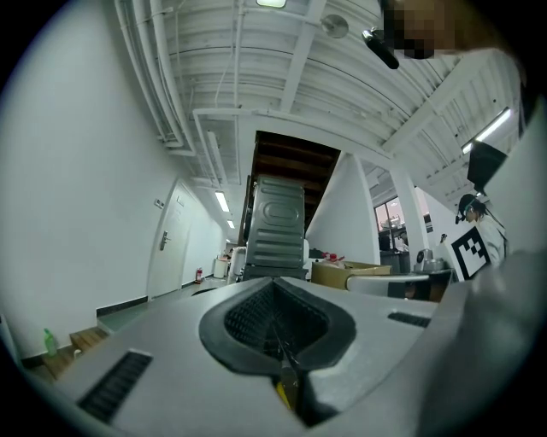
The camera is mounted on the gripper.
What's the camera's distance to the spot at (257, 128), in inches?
54.4
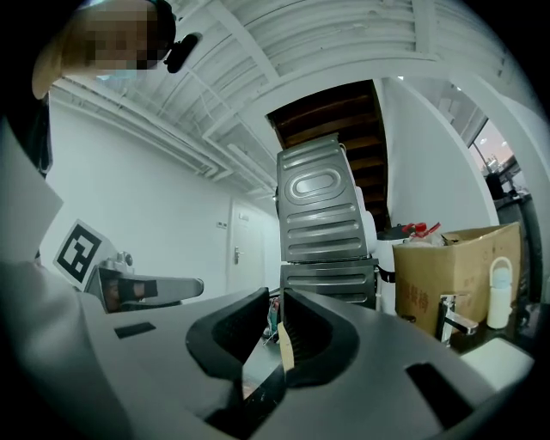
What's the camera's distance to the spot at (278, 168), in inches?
36.1
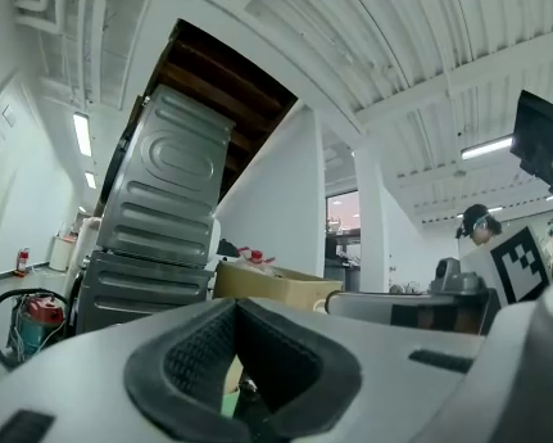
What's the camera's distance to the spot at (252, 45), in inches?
42.5
